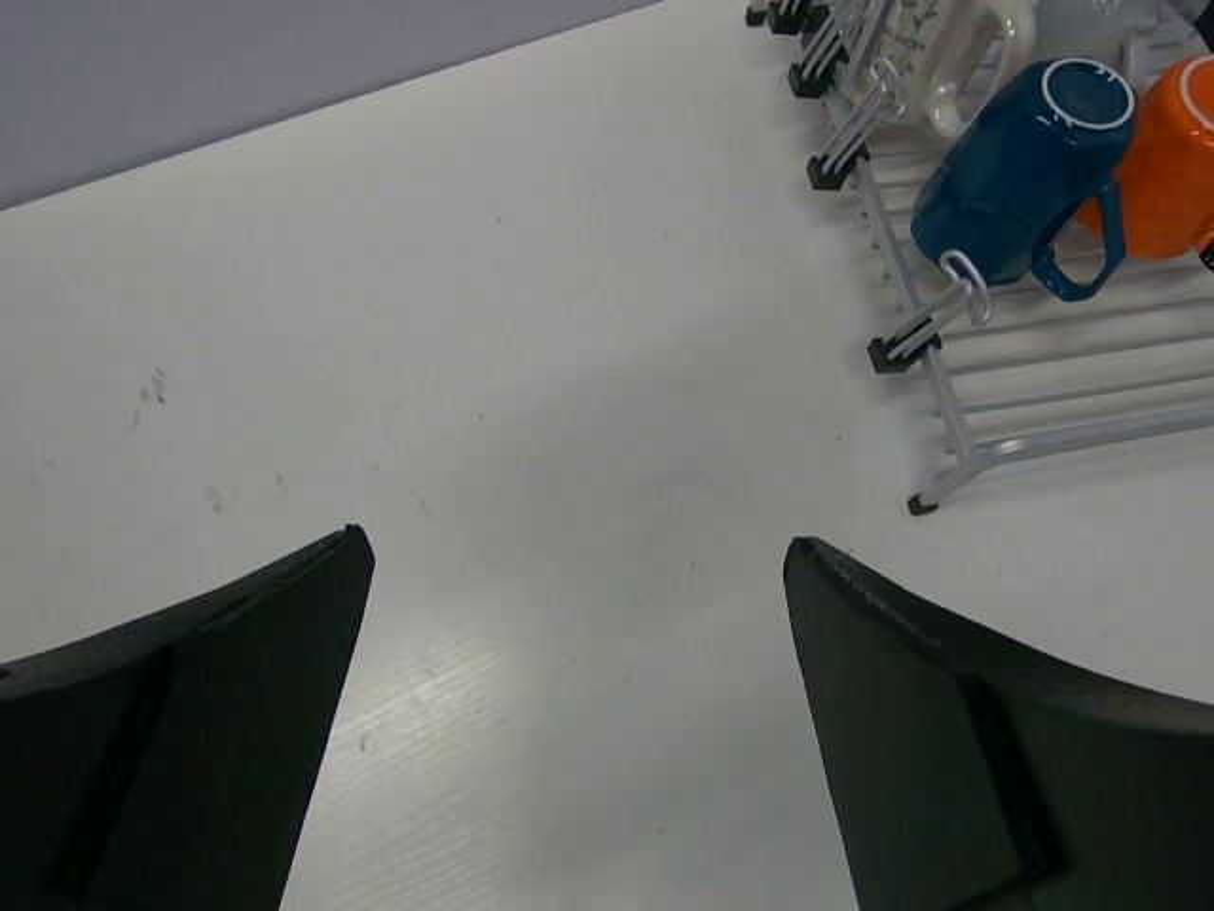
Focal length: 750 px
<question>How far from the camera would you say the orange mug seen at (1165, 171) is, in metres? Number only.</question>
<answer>0.425</answer>
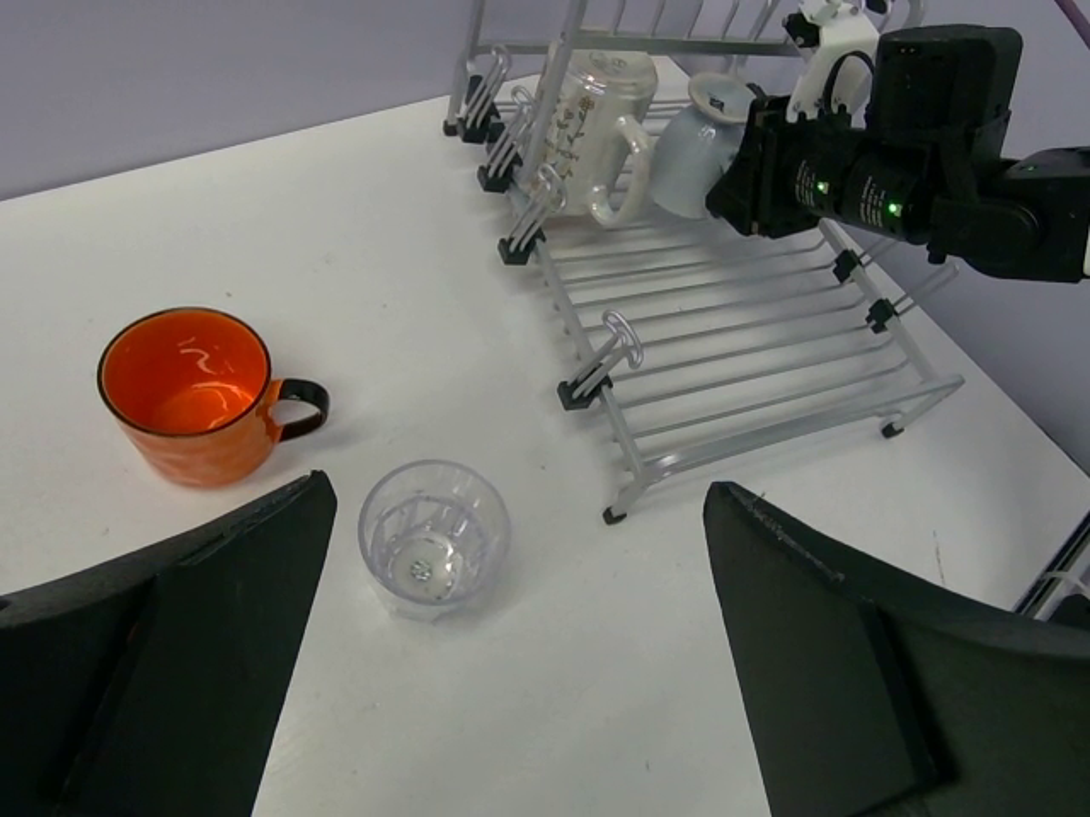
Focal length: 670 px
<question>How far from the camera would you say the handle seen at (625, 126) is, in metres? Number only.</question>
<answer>0.492</answer>
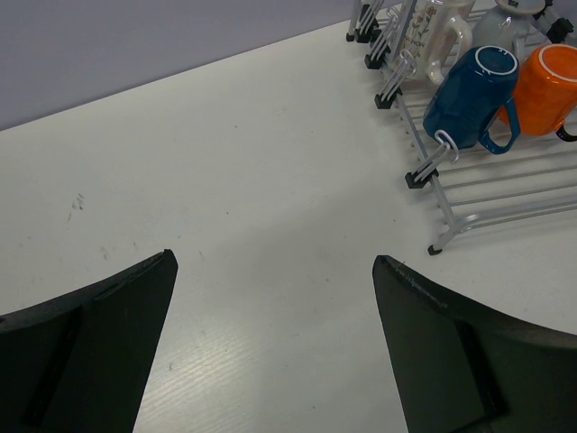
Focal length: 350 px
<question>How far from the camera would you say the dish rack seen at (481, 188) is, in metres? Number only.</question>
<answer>0.505</answer>
